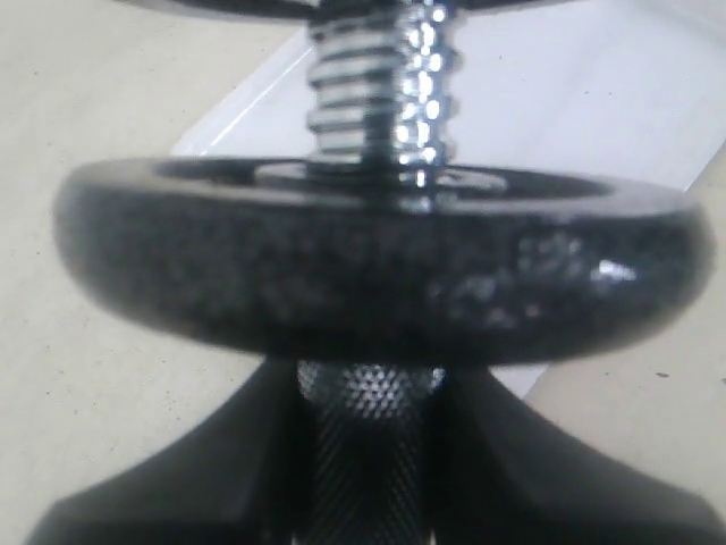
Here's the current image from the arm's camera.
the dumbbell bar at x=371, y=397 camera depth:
9.2 centimetres
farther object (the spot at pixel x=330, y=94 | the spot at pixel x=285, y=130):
the spot at pixel x=285, y=130
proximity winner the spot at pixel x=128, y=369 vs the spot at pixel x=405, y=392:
the spot at pixel x=405, y=392
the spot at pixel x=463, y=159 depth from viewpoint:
27.5 centimetres
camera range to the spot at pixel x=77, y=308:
27.5 centimetres
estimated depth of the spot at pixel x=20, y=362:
26.7 centimetres
